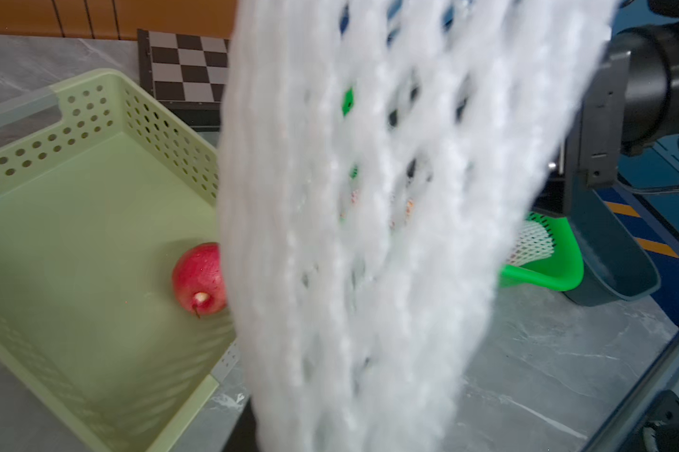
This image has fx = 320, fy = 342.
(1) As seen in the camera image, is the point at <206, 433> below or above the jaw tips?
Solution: below
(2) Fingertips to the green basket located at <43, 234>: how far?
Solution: around 13.6 inches
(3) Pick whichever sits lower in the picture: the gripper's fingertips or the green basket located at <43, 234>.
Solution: the gripper's fingertips
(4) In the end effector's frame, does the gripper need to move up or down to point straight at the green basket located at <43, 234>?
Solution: down
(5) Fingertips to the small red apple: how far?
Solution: around 8.6 inches
